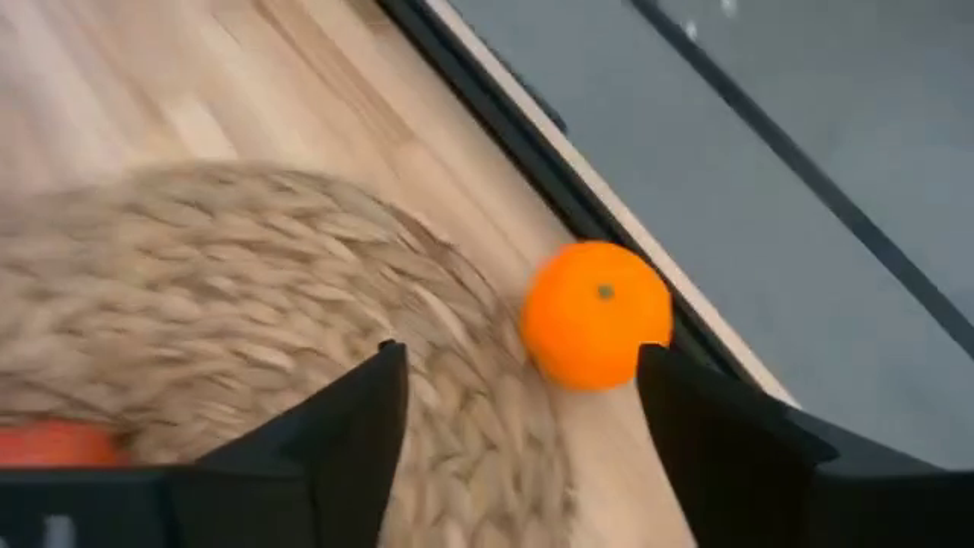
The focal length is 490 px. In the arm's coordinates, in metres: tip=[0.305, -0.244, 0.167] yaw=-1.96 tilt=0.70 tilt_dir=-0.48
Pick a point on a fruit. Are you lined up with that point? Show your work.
Fruit: pixel (595, 314)
Where the gripper would land if lowered straight down: (482, 410)
Offset right in the picture ≈ 0.050 m
Offset up in the picture ≈ 0.042 m
Picture right, in the arm's axes = (cos(yaw), sin(yaw)) = (cos(-1.96), sin(-1.96)) = (-0.379, -0.925)
Picture up, in the arm's axes = (-sin(yaw), cos(yaw)) = (0.925, -0.379)
Move = offset right × picture right + offset up × picture up = 0.050 × (-0.379, -0.925) + 0.042 × (0.925, -0.379) = (0.020, -0.062) m
Goal = tip + move = (0.305, -0.244) + (0.020, -0.062) = (0.325, -0.306) m
Length of the move = √(0.020² + (-0.062)²) = 0.065 m
Lined up (within 0.02 m)? 0.065 ≥ 0.02, so no
